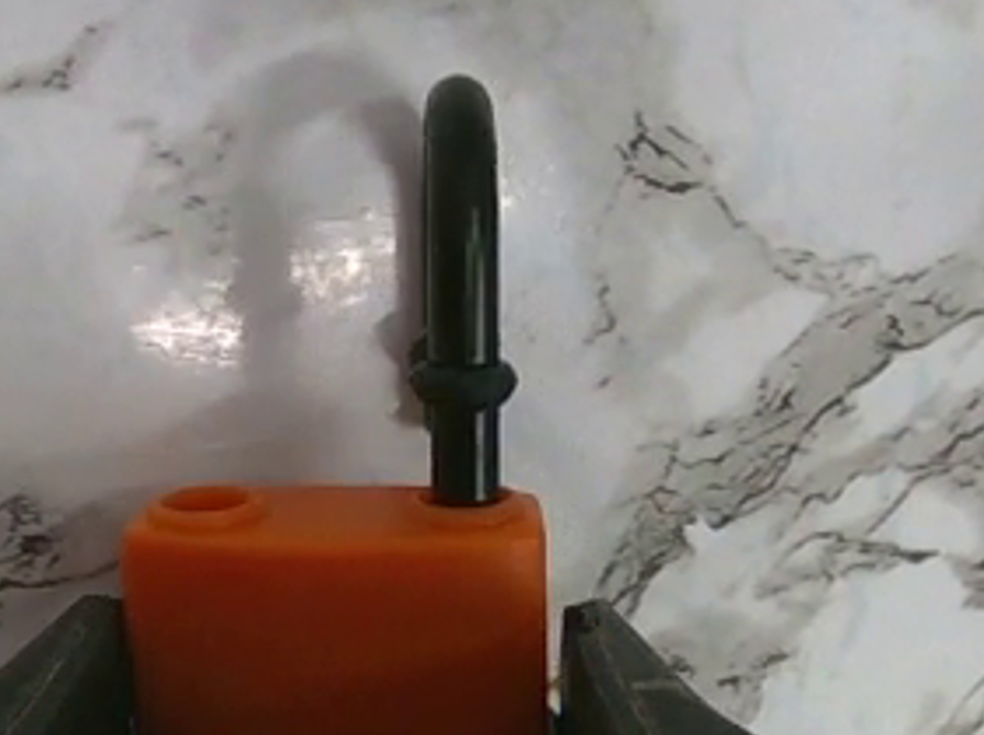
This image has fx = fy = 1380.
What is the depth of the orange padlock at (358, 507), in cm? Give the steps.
Real size ~ 3.8 cm
Opposite edges: (135, 523), (522, 496)
Apparent size = sqrt((522 - 135)**2 + (523 - 496)**2) = 388 px
Distance from the camera = focal length * real size / apparent size = 1380 * 3.8 / 388 = 13.5 cm
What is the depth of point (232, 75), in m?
0.144
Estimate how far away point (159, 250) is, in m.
0.145
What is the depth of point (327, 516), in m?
0.135
